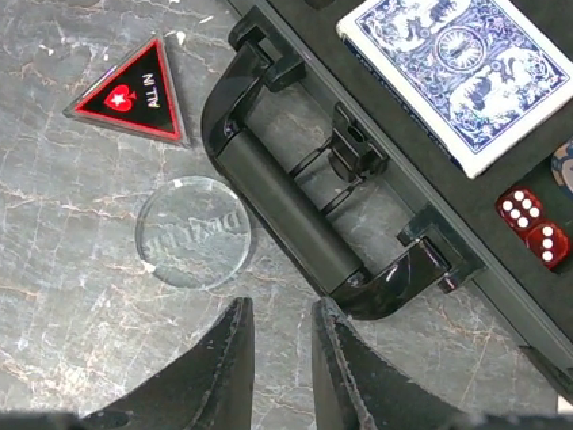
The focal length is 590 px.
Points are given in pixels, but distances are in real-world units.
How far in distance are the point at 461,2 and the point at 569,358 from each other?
158 mm

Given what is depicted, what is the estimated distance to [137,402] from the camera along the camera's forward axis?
0.080 metres

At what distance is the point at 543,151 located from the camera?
0.250 metres

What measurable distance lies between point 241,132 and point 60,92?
0.110m

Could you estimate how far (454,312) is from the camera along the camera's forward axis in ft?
0.940

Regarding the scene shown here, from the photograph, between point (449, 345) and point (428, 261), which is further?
point (449, 345)

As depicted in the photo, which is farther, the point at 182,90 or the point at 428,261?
the point at 182,90

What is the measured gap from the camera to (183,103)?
0.317m

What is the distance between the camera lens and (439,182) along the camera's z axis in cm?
24.7

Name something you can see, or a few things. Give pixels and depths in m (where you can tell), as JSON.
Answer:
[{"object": "case handle", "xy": [313, 220], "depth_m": 0.275}, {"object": "blue-backed card deck", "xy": [462, 50], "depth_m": 0.254}, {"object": "clear round disc", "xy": [194, 232]}, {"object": "red triangular marker", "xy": [128, 96], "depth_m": 0.311}]

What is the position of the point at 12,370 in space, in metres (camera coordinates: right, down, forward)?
(-0.135, 0.077, 0.285)

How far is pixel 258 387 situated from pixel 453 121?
0.152 meters

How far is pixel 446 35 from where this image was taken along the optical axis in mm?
256

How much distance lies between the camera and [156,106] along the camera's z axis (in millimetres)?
309

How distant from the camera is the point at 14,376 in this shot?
28.4 centimetres

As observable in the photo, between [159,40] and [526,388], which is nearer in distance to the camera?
[526,388]

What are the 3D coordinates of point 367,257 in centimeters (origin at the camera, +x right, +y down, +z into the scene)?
(4.1, 2.1, 29.4)

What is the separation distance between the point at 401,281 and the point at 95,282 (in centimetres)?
15.2
